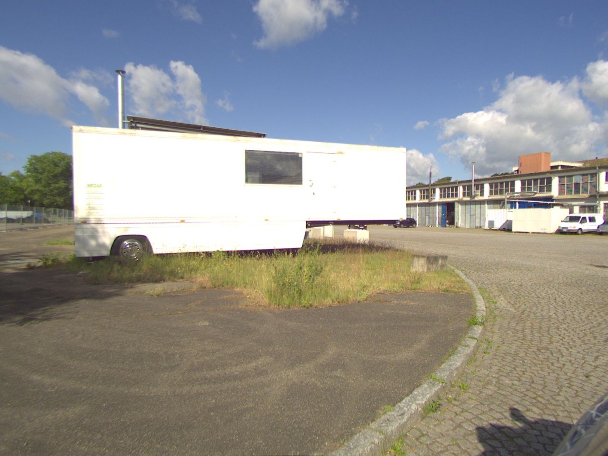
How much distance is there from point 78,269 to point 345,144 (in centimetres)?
856

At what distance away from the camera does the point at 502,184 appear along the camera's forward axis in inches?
2148

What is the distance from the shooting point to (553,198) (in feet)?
158

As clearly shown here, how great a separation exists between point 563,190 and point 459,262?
1699 inches

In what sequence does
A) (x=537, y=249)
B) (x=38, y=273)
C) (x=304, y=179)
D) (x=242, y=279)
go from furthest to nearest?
(x=537, y=249) > (x=304, y=179) > (x=38, y=273) > (x=242, y=279)

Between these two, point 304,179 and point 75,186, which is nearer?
point 75,186

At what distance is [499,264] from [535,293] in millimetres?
5363

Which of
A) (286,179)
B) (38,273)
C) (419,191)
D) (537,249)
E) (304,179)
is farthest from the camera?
(419,191)

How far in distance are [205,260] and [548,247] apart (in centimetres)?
1856

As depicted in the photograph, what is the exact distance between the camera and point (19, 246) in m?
17.0

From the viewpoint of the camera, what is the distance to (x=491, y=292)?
26.1 feet

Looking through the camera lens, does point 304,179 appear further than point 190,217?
Yes

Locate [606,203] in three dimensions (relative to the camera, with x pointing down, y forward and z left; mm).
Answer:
(-2575, 42346, -33398)

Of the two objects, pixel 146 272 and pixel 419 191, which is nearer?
pixel 146 272

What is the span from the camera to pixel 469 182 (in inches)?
2349

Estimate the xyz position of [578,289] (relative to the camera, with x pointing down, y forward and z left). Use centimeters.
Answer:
(129, 840, -599)

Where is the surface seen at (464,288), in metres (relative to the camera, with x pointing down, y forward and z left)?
(1.19, 7.82, -3.28)

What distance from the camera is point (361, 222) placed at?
13.4 m

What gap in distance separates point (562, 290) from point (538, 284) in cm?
70

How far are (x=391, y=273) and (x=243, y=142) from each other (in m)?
5.77

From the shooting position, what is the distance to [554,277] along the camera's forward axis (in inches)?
397

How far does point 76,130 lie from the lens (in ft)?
31.4

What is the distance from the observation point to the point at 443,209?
64611mm
